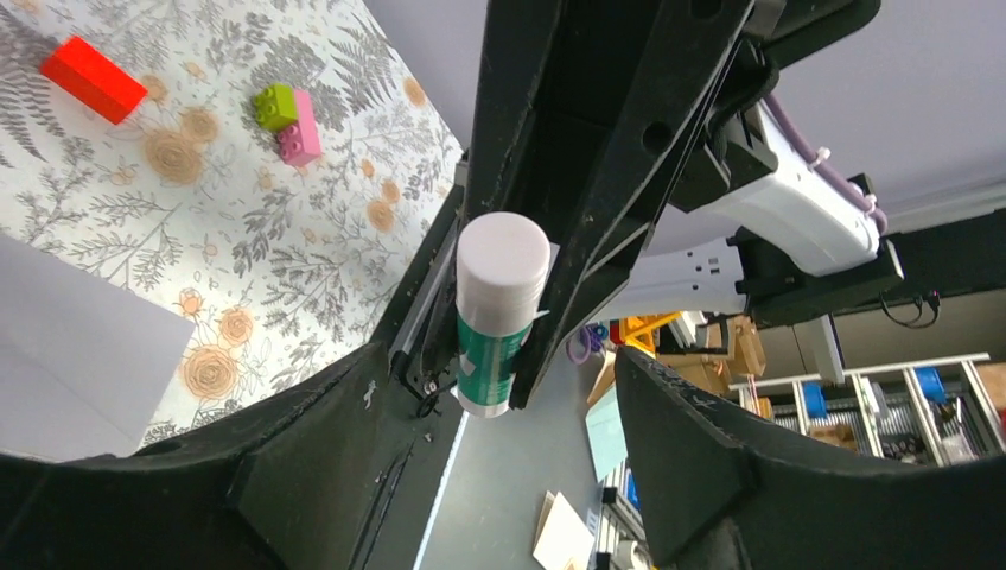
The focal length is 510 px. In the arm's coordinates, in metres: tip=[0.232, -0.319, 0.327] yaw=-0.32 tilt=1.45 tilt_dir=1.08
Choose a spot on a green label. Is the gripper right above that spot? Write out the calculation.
Green label: at (486, 350)
Spot straight below the gripper: (497, 354)
Offset right in the image ~ -0.021 m
Offset up in the image ~ -0.008 m
Image right, in the arm's axes = (cos(yaw), sin(yaw)) = (cos(-0.32), sin(-0.32)) = (0.949, -0.315)
Image up, in the arm's axes = (-sin(yaw), cos(yaw)) = (0.315, 0.949)
Move = offset right * image right + offset up * image up = -0.021 * (0.949, -0.315) + (-0.008) * (0.315, 0.949) = (-0.022, -0.001) m
Target = tip + move = (0.232, -0.319) + (-0.022, -0.001) = (0.210, -0.320) m
Distance to move = sqrt((-0.022)**2 + (-0.001)**2) = 0.022 m
Lined up (within 0.02 m)? 0.022 >= 0.02, so no
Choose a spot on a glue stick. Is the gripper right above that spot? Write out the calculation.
Glue stick: at (501, 242)
Spot straight below the gripper: (497, 354)
Offset right in the image ~ -0.041 m
Offset up in the image ~ 0.005 m
Image right, in the arm's axes = (cos(yaw), sin(yaw)) = (cos(-0.32), sin(-0.32)) = (0.949, -0.315)
Image up, in the arm's axes = (-sin(yaw), cos(yaw)) = (0.315, 0.949)
Move = offset right * image right + offset up * image up = -0.041 * (0.949, -0.315) + 0.005 * (0.315, 0.949) = (-0.037, 0.018) m
Target = tip + move = (0.232, -0.319) + (-0.037, 0.018) = (0.195, -0.301) m
Distance to move = sqrt((-0.037)**2 + 0.018**2) = 0.041 m
Lined up (within 0.02 m)? 0.041 >= 0.02, so no
